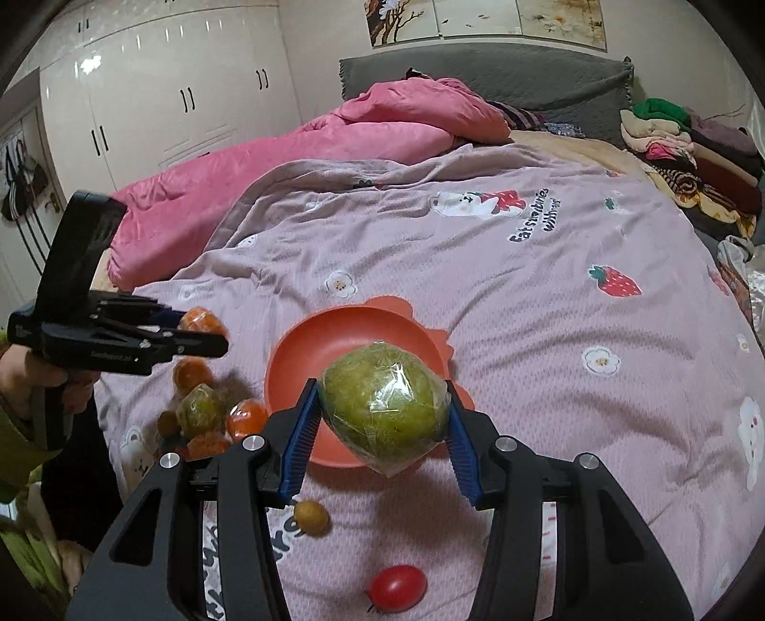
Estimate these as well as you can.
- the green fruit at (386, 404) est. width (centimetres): 3.9
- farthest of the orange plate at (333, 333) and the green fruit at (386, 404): orange plate
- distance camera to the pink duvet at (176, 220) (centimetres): 42.9
